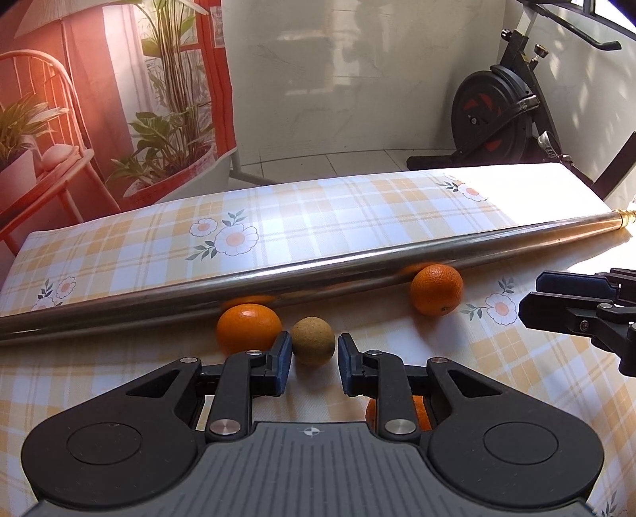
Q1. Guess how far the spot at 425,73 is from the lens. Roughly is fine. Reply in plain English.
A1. That's 42 inches.

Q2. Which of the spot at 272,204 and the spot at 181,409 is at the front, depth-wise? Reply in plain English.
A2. Should be the spot at 181,409.

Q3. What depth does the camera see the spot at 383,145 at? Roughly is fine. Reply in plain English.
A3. Maybe 52 inches.

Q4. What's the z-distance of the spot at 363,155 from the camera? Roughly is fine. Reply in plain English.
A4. 52 inches from the camera.

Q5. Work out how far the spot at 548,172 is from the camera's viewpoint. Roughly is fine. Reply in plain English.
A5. Estimated at 14 inches.

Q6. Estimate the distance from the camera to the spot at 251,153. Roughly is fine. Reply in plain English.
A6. Maybe 47 inches.

